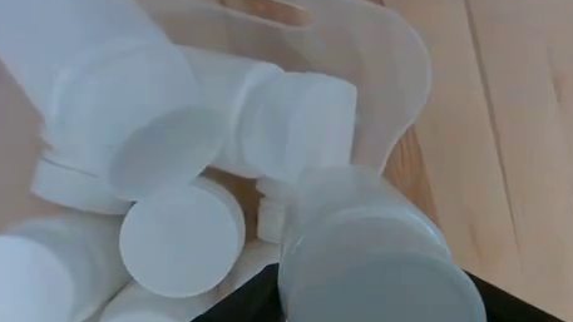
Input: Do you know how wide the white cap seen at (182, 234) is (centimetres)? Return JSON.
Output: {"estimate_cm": 3.8}
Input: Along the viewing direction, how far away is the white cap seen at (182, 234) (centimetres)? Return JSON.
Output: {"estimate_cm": 12.6}
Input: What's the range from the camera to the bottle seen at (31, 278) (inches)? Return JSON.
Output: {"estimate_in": 4.7}
